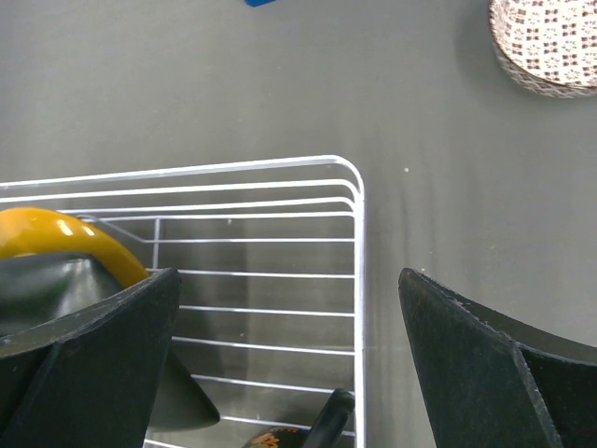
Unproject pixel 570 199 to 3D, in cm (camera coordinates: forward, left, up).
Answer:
(26.6, -20.1, 2.1)

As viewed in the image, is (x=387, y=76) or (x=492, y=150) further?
(x=387, y=76)

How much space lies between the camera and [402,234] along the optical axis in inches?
11.80

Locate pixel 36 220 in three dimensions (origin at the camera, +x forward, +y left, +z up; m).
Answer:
(0.277, 0.200, 0.005)

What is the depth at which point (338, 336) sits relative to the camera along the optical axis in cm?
30.5

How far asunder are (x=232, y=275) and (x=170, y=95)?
208mm

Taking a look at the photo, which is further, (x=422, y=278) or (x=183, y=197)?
(x=183, y=197)

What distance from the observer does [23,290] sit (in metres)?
0.252

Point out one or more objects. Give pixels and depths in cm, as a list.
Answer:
- dish rack (359,243): 30.7 cm

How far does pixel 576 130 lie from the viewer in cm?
27.1

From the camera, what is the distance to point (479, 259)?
280mm

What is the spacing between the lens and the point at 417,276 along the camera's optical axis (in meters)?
0.132

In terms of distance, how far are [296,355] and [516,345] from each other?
0.843 ft

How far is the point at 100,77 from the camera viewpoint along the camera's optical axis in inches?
16.79

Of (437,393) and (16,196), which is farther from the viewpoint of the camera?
(16,196)

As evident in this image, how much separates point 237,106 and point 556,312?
323 mm

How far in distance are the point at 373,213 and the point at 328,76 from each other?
136 mm

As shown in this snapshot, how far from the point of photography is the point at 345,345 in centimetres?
30.2
